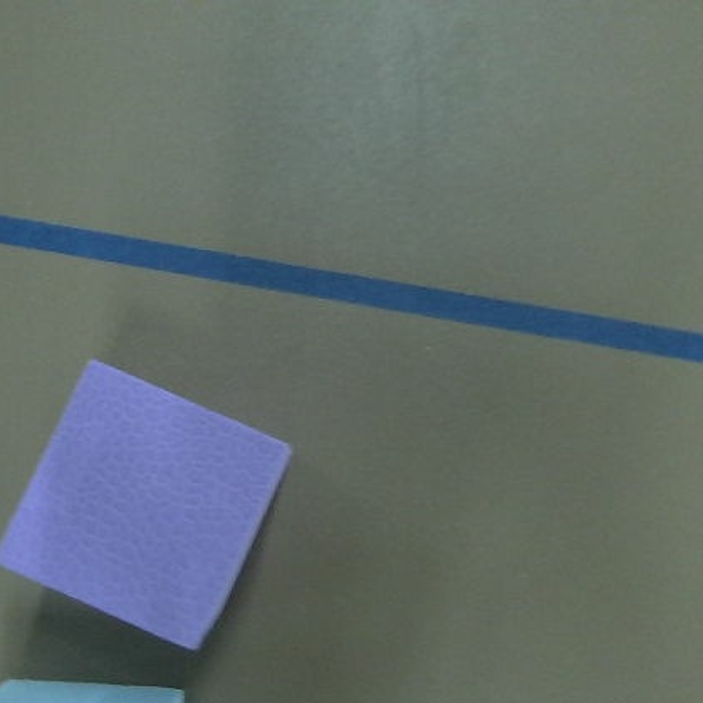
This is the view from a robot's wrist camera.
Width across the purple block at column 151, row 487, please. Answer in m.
0.064 m or so.
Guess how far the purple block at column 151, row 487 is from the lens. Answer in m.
I'd estimate 0.218 m.
